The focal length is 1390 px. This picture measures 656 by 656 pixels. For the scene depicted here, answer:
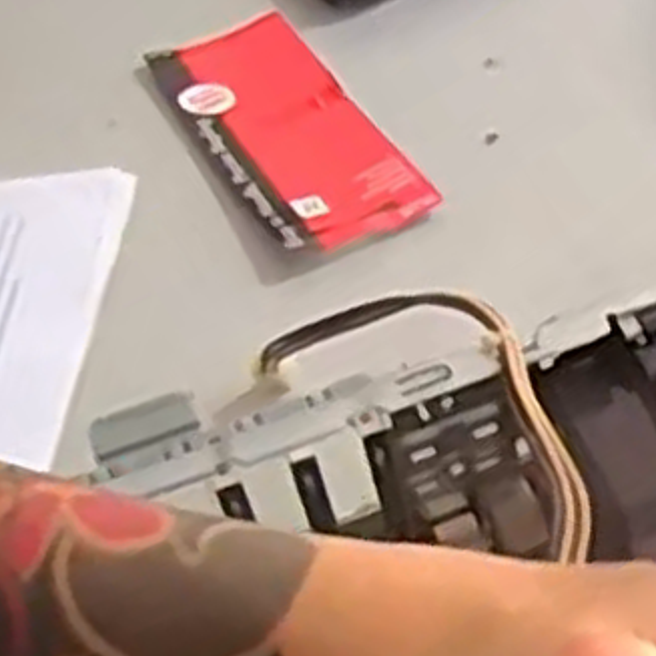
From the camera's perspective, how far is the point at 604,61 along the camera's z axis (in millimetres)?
620

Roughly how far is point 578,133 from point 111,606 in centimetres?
38.8

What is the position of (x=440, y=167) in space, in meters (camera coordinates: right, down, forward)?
(0.049, -0.070, 0.601)

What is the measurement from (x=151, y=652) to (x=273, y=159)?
0.386 meters

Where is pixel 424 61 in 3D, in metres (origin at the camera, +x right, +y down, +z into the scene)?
(0.046, -0.129, 0.660)

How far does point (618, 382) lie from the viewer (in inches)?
15.04

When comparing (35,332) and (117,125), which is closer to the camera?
(35,332)

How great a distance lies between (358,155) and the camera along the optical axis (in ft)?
1.945

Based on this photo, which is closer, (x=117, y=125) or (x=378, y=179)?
(x=378, y=179)

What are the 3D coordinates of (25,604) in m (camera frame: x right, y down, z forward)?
(-0.055, 0.050, 0.266)

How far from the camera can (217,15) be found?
0.731 meters

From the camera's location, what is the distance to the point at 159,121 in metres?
0.686

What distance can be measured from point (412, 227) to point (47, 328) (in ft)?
0.487

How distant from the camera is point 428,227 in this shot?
0.562 metres

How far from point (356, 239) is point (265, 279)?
1.56 inches

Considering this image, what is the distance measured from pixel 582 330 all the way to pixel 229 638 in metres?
0.152

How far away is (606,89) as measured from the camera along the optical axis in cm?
61.0

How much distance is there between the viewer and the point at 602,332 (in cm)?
36.5

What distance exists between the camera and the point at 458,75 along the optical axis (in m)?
0.640

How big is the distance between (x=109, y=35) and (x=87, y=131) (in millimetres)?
56
